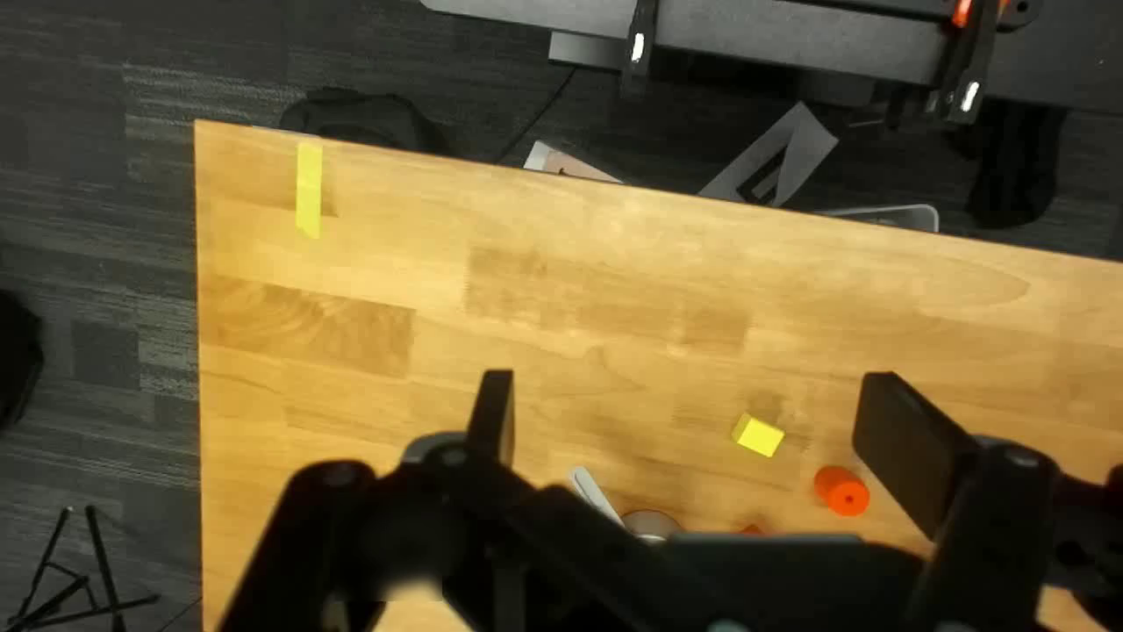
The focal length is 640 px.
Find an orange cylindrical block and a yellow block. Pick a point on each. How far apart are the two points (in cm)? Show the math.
Orange cylindrical block: at (840, 488), depth ~ 59.0 cm
Yellow block: at (758, 435), depth ~ 59.4 cm
Gap across the image ~ 8.8 cm
Depth gap = 59.4 - 59.0 = 0.4 cm
Distance = sqrt(gap across the image**2 + depth gap**2) = sqrt(8.8**2 + 0.4**2) = 8.8 cm
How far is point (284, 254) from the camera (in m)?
0.643
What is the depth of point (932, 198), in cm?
128.9
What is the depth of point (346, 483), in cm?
10.5
